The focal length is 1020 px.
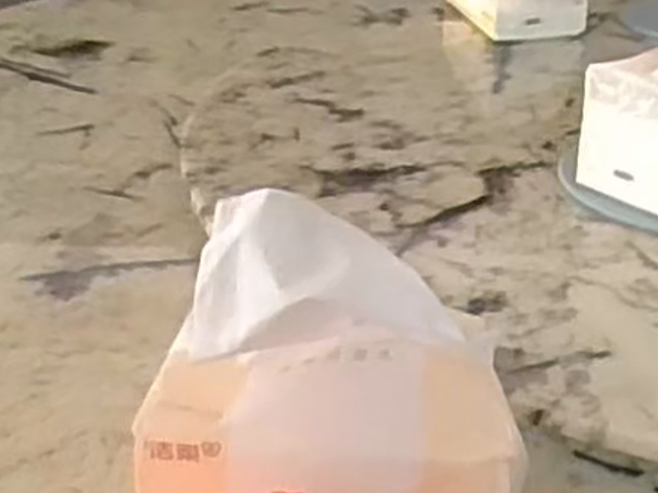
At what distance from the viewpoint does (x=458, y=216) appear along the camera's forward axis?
2.023ft

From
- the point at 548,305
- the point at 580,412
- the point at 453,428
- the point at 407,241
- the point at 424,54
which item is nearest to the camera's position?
the point at 453,428

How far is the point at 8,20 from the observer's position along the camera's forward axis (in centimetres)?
115.1

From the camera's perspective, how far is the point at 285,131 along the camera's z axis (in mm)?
743

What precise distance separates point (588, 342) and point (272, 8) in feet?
2.63

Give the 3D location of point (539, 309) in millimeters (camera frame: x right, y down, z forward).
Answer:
(108, 32, 522)

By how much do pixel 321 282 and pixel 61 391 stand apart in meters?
0.21

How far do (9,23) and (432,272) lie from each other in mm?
761

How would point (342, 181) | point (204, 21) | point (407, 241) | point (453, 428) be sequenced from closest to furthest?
point (453, 428), point (407, 241), point (342, 181), point (204, 21)

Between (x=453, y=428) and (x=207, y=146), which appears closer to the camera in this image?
(x=453, y=428)

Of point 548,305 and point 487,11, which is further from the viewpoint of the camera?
point 487,11

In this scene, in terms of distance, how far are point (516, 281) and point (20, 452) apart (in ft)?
0.87

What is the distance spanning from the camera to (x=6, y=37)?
1.10 meters

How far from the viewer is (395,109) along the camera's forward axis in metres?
0.78

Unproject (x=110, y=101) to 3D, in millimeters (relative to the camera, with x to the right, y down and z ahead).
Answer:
(-195, -129, 914)

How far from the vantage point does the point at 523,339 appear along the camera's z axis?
1.629 feet

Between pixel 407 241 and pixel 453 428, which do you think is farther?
pixel 407 241

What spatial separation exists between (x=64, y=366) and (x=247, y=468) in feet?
0.69

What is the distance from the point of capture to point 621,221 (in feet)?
1.99

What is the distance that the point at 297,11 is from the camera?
1191mm

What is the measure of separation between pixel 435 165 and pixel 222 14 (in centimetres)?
57.3

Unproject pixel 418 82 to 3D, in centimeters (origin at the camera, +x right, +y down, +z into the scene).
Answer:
(7.3, -13.5, 83.8)

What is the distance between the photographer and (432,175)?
66.7 centimetres
